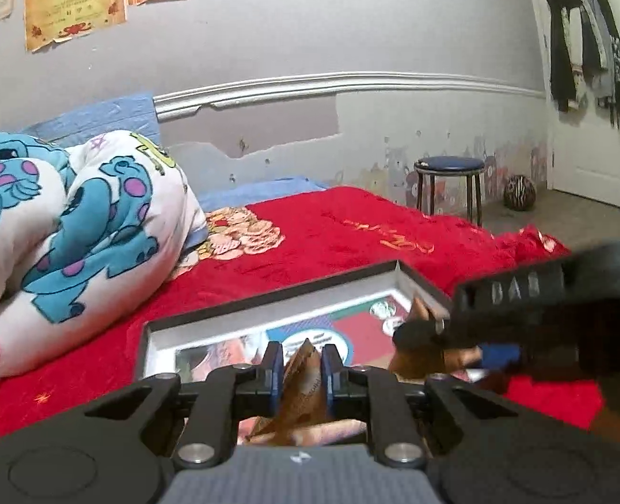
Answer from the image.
(1) Which of these two is further from the camera: the spot at (557, 183), the spot at (496, 239)? Reply in plain English.
Solution: The spot at (557, 183) is more distant.
(2) More than 40 inches between the camera and the spot at (587, 188)?
Solution: Yes.
(3) Find the real distance, not the image one, between the spot at (557, 183) and the spot at (496, 239). Reply in plain English.
Solution: ~104 inches
(4) Along the viewing direction, how far away is the spot at (70, 346)? Reply in plain English.
Solution: Roughly 15 inches from the viewpoint.
(5) What margin of depth does the spot at (144, 109) have over the spot at (64, 166)? Reply in plain English.
Solution: The spot at (144, 109) is farther by 21 inches.
(6) What's the range from the camera to the spot at (554, 140)? Reply in plain English.
Solution: Estimated at 92 inches.
(7) what's the real distance the spot at (144, 109) to the spot at (64, 166)
Reply in plain English.
Solution: The distance is about 25 inches.
(8) Measure the spot at (70, 346) to the spot at (554, 140), straight line. Reply in plain English.
Solution: approx 127 inches
